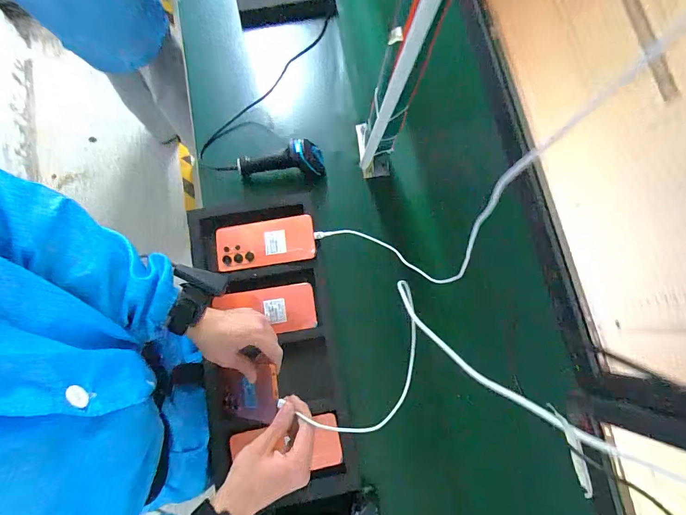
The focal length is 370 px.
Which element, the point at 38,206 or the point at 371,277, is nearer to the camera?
the point at 38,206

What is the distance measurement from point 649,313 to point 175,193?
173.7 cm

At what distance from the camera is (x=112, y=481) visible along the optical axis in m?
0.32

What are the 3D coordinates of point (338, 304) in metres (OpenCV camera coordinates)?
(-0.008, 0.082, 0.642)

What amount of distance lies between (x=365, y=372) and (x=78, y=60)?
1797 mm

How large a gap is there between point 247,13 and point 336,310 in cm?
77.8

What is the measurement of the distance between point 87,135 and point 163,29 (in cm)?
80.7

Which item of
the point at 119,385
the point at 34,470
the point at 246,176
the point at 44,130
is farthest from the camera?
the point at 44,130

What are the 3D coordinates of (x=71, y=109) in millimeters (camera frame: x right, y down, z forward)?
(-1148, -623, 1551)

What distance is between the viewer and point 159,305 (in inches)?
17.43

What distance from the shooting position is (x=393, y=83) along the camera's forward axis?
0.54m

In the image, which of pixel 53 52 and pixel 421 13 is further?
pixel 53 52

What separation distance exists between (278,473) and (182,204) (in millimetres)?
1494

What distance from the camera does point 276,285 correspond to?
25.26 inches

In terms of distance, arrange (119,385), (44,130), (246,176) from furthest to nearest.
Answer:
(44,130) > (246,176) > (119,385)

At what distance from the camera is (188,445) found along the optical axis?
514 mm

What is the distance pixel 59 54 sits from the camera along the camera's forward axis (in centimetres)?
154.8

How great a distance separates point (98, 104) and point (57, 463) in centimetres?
172.6

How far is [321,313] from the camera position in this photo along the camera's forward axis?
639mm

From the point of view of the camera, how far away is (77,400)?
0.978 ft

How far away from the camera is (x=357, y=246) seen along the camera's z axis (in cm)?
64.7

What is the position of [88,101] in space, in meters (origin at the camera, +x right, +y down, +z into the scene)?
(-1.078, -0.660, 1.555)

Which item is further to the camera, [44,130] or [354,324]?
[44,130]
